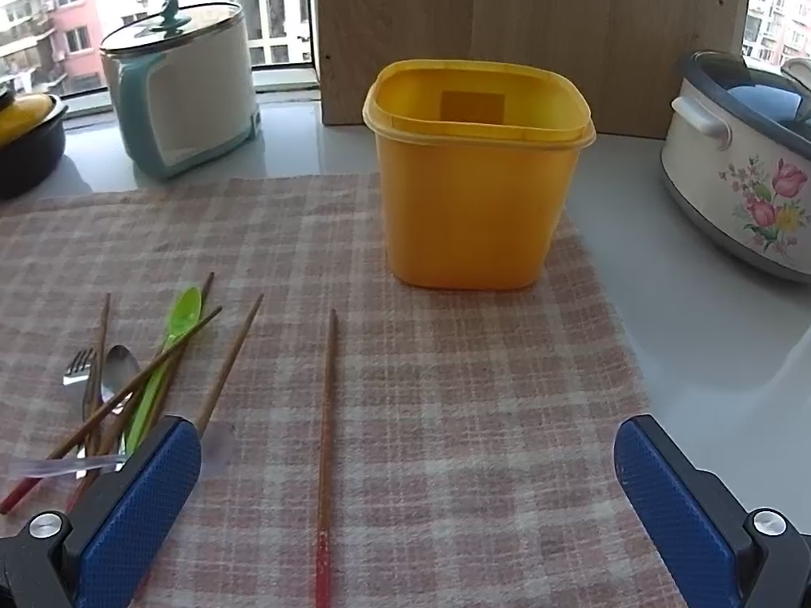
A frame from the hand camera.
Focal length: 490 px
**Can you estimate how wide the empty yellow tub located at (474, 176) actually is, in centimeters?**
12.1 cm

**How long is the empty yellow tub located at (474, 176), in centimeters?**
17.5 cm

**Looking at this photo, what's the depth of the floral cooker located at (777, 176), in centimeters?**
31.9 cm

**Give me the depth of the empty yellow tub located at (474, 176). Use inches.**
11.3 in

